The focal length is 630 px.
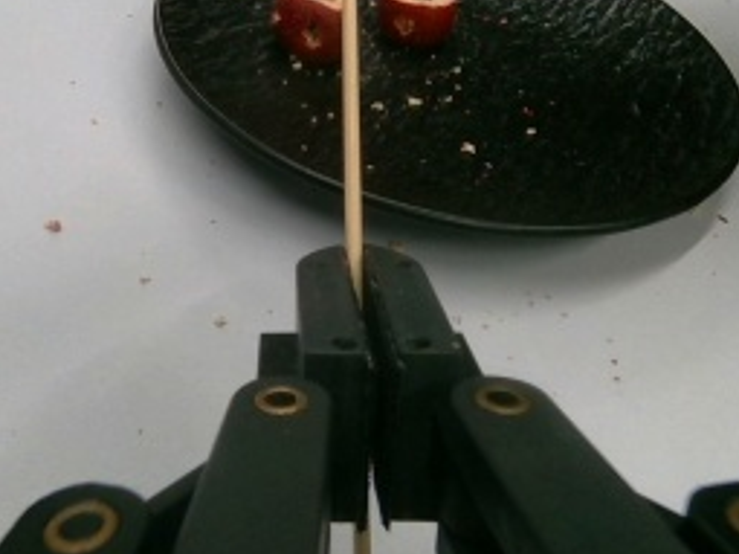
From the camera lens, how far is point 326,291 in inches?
3.68

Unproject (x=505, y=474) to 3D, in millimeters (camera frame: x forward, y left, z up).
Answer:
(61, -12, -18)

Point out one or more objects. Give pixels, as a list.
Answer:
- skewer (352, 91)

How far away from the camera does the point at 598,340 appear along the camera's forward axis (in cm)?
18.0

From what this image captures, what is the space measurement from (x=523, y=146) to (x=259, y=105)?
87mm

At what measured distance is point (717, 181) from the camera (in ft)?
0.653

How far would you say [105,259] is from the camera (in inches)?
6.40

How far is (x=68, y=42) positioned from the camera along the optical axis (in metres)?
0.222

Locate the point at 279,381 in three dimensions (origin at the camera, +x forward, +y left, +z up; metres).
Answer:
(0.075, 0.011, -0.012)

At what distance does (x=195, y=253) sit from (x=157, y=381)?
1.60 inches

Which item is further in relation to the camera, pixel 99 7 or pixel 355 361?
pixel 99 7

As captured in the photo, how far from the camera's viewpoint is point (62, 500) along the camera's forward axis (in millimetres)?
57

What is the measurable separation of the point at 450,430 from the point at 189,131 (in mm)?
161

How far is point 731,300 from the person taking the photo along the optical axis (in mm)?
200

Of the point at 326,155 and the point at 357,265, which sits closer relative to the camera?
the point at 357,265

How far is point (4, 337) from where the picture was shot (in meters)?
0.142

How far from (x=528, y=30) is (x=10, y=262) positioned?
0.713 ft

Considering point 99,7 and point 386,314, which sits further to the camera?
point 99,7
